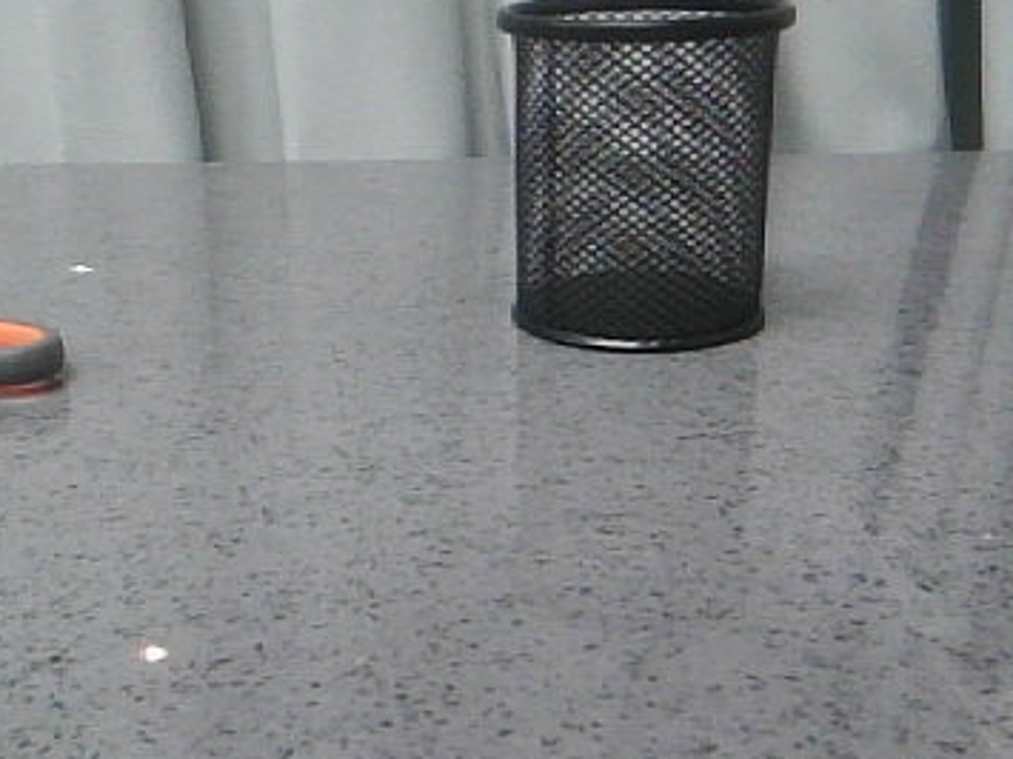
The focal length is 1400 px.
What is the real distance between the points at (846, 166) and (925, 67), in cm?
6.2
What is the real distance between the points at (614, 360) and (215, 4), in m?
0.412
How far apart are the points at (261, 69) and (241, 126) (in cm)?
3.2
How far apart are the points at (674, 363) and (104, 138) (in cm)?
39.8
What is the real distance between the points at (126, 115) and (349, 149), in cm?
11.0
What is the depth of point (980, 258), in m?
0.736
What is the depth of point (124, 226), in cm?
71.1
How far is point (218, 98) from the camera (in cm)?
73.9
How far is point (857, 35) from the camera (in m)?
0.722
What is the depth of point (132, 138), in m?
0.698
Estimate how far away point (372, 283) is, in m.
0.730
